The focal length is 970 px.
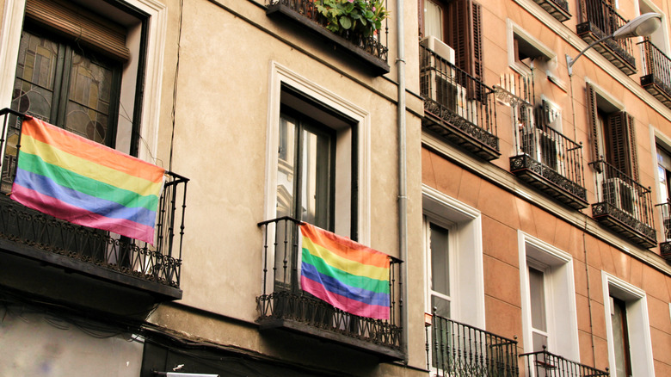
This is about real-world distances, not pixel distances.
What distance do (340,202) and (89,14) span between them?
440 centimetres

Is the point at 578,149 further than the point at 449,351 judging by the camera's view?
Yes

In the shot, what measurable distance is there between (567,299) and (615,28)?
25.5 feet

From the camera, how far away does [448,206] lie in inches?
621

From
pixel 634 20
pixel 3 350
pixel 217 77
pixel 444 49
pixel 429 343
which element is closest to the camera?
pixel 3 350

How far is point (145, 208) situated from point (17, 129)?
1.47 m

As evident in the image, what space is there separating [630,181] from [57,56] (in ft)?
47.4

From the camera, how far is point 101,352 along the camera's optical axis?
31.1 ft

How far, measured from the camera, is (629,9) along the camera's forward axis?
24297mm

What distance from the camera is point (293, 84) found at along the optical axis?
42.0 feet

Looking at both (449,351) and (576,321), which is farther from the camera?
(576,321)

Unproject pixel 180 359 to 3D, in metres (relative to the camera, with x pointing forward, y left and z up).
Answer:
(10.23, 1.64, -1.81)

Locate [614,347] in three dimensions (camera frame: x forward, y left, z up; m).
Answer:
(20.00, -5.78, -3.28)

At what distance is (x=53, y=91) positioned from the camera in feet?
33.8

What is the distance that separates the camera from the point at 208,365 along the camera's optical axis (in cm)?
1050

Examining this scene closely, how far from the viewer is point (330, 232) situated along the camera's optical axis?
39.3ft

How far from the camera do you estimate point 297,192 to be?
1304cm

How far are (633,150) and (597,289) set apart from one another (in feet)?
14.0

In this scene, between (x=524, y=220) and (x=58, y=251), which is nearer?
(x=58, y=251)

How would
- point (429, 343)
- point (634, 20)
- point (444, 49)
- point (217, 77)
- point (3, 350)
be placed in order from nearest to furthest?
1. point (3, 350)
2. point (217, 77)
3. point (429, 343)
4. point (444, 49)
5. point (634, 20)

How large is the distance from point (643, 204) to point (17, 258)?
16.0 m

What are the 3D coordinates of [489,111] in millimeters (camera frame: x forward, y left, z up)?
(17406, -2781, 1386)

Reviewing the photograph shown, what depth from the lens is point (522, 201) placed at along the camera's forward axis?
57.8 feet
